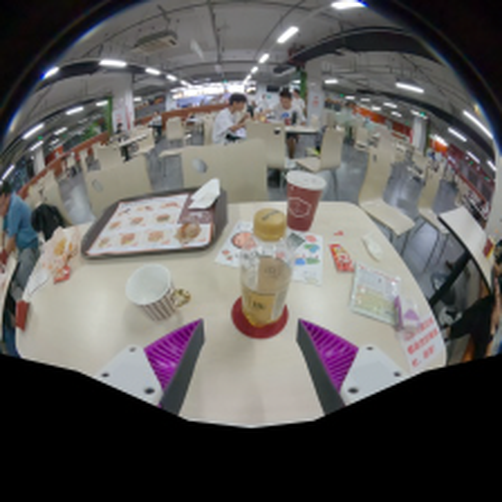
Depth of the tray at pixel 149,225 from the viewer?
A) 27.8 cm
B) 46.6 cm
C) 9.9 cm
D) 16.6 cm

B) 46.6 cm

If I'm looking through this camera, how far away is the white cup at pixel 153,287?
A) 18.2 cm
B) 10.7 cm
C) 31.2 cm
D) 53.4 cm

C) 31.2 cm

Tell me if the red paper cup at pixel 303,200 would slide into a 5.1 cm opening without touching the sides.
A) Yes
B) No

B) No

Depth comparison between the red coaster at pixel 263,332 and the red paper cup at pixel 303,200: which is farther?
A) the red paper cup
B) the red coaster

A) the red paper cup

